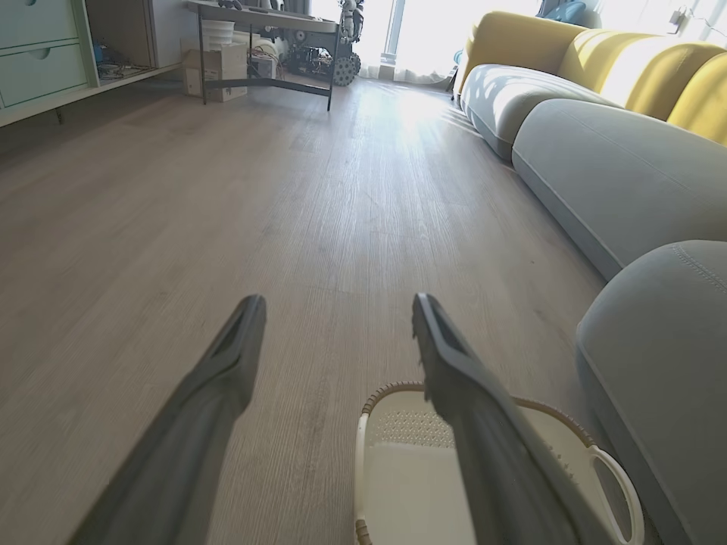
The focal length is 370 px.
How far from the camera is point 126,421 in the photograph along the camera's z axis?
1.840ft

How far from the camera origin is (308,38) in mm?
3088

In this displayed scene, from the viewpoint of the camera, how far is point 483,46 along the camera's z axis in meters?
2.632

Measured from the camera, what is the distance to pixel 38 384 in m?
0.585

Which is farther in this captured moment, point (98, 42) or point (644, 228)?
point (98, 42)

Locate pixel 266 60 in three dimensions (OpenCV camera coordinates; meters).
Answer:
(-0.692, -1.503, 2.534)

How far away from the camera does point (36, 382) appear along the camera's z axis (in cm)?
58.8

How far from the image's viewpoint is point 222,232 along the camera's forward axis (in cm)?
102.6

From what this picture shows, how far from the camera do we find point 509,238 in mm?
1257

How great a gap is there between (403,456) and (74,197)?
1188 millimetres

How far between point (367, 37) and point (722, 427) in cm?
394.0

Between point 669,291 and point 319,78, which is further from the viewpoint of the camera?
point 319,78

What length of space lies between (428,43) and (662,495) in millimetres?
3900

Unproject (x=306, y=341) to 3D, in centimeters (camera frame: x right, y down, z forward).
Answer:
(-11.8, 13.9, 75.4)

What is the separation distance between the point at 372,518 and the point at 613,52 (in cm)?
257.7

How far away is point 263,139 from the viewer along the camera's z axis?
1712mm

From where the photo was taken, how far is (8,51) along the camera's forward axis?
1023mm

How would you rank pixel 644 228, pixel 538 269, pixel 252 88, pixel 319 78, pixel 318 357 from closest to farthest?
pixel 318 357 < pixel 644 228 < pixel 538 269 < pixel 252 88 < pixel 319 78

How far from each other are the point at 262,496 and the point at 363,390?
23.8cm

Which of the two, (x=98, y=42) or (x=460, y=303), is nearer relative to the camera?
(x=460, y=303)

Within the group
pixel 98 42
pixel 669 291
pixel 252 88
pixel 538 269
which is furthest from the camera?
pixel 252 88

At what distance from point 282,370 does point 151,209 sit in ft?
2.367

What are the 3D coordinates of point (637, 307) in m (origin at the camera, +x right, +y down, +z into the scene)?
(0.423, 0.054, 0.580)
